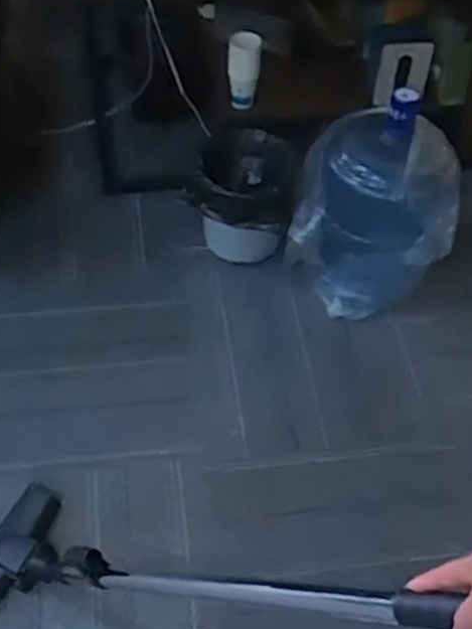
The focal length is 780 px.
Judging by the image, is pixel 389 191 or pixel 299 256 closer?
pixel 389 191

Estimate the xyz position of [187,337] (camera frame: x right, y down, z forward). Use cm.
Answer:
(-10.5, 5.1, 170.0)

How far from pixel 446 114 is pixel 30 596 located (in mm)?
1560

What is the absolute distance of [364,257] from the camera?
1693 mm

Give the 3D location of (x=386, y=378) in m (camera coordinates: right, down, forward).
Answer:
(0.326, 0.140, 1.695)

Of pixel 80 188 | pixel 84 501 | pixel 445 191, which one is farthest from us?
pixel 80 188

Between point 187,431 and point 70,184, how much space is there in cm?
73.6

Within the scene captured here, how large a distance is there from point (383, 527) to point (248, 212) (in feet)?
2.35

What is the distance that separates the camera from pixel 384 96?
1.97m

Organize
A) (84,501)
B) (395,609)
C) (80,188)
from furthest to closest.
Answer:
(80,188), (84,501), (395,609)

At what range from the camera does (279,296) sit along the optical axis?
1762 millimetres

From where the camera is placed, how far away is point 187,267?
180.9cm

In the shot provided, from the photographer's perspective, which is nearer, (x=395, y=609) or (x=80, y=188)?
(x=395, y=609)

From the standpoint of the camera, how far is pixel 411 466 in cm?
157.7

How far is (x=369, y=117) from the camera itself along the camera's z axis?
1719mm

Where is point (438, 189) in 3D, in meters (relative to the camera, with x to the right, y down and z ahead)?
(0.409, -0.252, 1.595)

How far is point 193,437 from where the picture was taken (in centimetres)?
156.5

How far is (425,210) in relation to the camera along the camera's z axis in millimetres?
1571

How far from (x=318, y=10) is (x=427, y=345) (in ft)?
2.68

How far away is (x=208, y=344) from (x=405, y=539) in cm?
56.4

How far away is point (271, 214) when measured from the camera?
67.51 inches

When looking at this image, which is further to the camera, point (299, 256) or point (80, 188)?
point (80, 188)

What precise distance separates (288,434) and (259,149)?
2.206 feet
